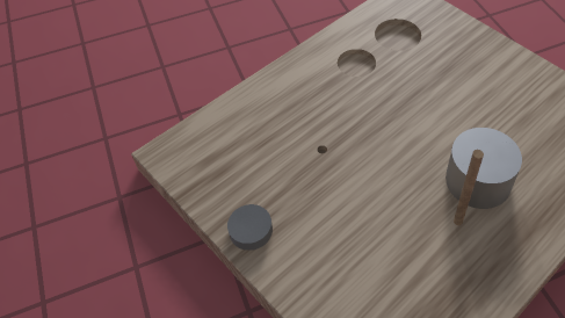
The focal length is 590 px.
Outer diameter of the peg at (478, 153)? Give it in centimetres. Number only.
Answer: 0.5
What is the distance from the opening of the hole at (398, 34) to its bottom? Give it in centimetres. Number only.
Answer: 0.5
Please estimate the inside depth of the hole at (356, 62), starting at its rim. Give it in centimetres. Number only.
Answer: 0.4
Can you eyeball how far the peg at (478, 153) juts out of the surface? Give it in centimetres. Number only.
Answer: 5.5
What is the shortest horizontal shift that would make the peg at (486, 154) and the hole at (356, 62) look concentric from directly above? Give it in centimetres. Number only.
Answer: 10.4
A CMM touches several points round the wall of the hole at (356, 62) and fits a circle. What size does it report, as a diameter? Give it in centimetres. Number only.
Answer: 2.4
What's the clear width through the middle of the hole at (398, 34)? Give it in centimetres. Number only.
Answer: 3.0
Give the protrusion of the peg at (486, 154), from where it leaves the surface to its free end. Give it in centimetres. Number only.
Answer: 2.3
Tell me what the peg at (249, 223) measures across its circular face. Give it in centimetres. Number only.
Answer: 2.1
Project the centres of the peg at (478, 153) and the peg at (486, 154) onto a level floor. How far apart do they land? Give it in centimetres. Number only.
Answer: 2.7
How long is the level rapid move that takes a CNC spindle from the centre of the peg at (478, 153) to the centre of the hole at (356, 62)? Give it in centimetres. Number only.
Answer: 11.8
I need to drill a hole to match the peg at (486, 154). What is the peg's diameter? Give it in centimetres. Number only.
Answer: 3.3
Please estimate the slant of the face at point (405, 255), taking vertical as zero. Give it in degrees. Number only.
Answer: 90
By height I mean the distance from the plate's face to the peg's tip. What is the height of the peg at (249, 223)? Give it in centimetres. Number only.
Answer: 0.7
